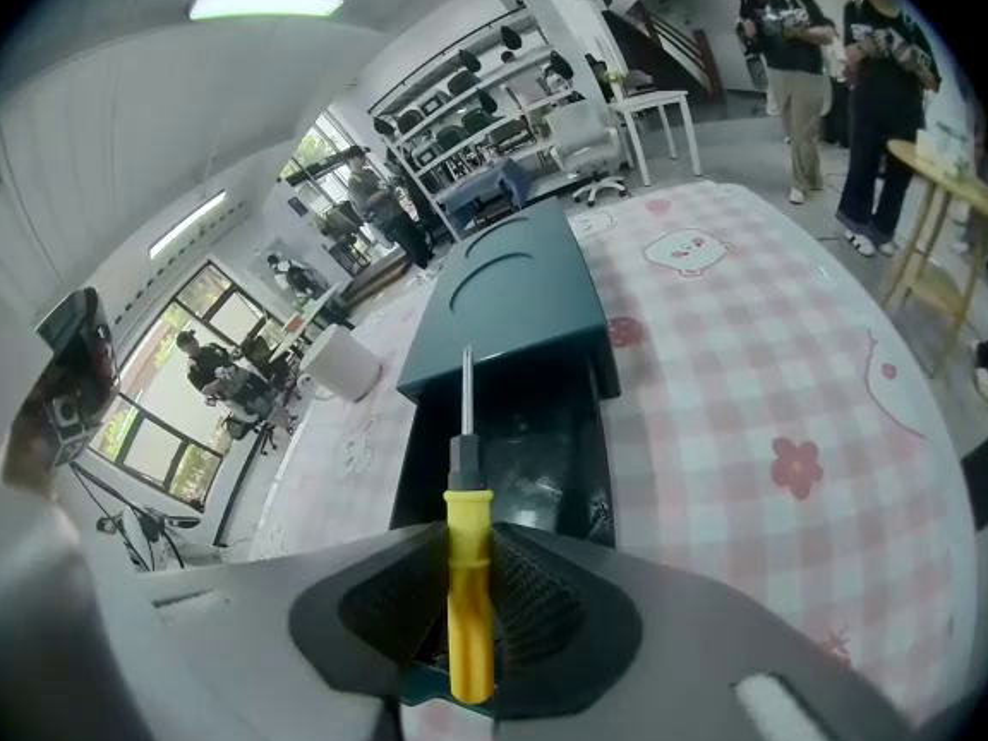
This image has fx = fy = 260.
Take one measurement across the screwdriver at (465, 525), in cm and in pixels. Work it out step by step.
Physical span ≈ 1.7 cm
Edges: (448, 525), (491, 525)
Span in the image = 491 − 448 = 43 px
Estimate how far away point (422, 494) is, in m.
0.170
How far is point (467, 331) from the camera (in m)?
0.181
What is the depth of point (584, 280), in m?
0.143
